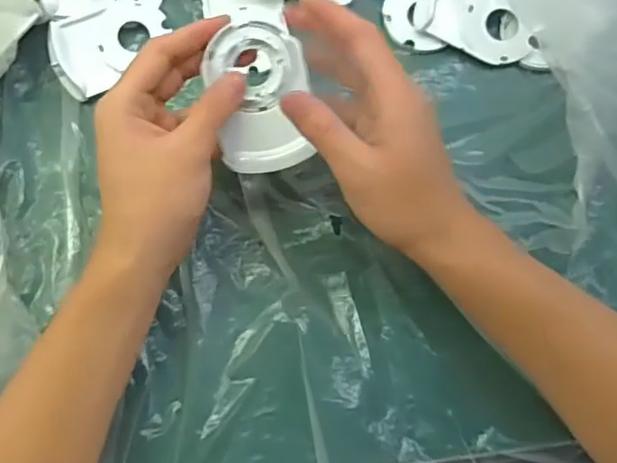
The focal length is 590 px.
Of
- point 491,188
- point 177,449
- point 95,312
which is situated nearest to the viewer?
point 95,312

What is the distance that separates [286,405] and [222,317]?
64mm

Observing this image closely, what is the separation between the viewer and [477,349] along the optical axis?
37.3 centimetres

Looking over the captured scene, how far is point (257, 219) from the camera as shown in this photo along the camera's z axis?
0.377 m

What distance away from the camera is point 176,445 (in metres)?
0.349

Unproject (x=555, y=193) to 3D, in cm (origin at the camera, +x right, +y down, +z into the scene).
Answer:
(16.0, -2.6, 40.2)

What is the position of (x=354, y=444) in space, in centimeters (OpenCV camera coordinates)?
(2.5, 12.1, 35.1)

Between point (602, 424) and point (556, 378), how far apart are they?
0.031 metres

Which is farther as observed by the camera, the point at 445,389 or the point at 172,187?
the point at 445,389

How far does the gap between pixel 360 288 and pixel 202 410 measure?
0.121m

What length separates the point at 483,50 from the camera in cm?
42.1

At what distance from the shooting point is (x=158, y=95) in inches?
12.45

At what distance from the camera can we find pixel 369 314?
0.378m

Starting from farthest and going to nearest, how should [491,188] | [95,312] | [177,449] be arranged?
1. [491,188]
2. [177,449]
3. [95,312]

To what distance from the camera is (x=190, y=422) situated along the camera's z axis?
1.146 ft

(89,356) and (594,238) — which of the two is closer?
(89,356)

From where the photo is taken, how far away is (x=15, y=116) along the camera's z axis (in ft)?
1.262

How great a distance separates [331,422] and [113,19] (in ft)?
0.993

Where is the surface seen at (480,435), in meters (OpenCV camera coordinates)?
(0.098, 0.117, 0.363)

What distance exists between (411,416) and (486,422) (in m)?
0.043

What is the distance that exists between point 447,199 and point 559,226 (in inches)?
4.18

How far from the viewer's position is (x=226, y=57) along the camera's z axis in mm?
316

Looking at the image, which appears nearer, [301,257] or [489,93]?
[301,257]
